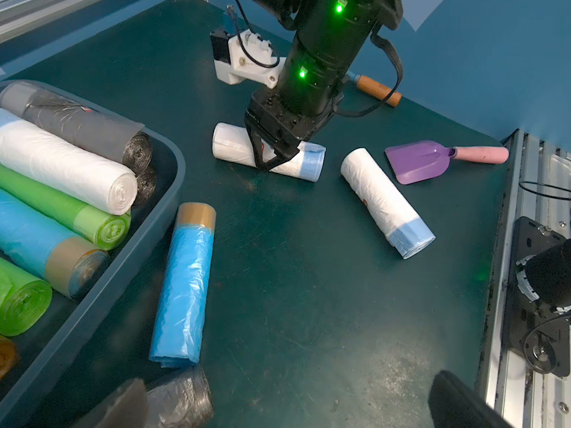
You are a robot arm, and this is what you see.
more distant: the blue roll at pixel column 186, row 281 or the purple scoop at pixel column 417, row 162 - the purple scoop
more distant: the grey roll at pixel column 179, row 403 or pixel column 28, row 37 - pixel column 28, row 37
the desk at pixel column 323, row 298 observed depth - 31.1 centimetres
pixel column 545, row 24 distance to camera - 41.4 centimetres
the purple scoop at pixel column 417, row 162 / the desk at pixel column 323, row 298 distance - 24.5 centimetres
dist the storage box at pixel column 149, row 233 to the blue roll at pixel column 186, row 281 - 5.2 centimetres
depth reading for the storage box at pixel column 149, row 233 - 24.8 centimetres
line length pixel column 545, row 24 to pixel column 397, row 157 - 27.2 centimetres
